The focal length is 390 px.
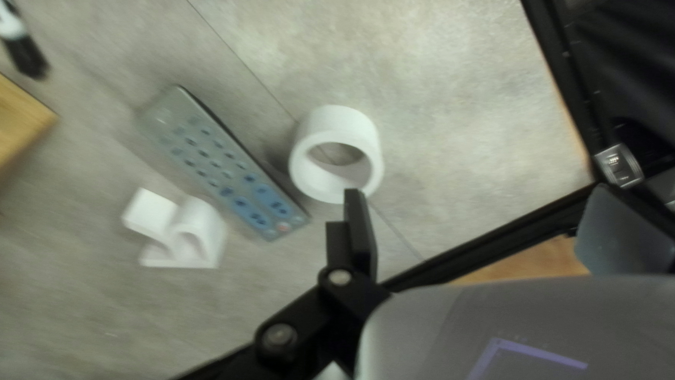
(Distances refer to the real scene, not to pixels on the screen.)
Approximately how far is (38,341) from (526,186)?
1.918ft

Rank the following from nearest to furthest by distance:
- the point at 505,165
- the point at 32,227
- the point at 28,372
the point at 505,165 < the point at 32,227 < the point at 28,372

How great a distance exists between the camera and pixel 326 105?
11.46 inches

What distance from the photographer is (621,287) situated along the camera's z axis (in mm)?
84

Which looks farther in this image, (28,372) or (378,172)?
(28,372)

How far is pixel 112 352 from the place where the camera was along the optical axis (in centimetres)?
49.4

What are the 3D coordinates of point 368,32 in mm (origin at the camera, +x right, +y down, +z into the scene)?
(20, -103, 261)

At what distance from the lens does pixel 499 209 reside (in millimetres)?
350

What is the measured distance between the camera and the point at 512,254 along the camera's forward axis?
1.171 feet

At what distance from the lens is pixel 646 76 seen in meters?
0.730

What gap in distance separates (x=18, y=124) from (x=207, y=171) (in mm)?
125

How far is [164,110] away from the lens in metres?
0.263

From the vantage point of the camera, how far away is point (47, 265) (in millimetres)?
397

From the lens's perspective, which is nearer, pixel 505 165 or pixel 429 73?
pixel 429 73

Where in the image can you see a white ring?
(341,121)

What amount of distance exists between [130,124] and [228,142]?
0.282 feet

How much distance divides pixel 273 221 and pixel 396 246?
12.2 centimetres

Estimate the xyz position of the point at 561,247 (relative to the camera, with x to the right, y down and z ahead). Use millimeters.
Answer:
(216, 55, 381)
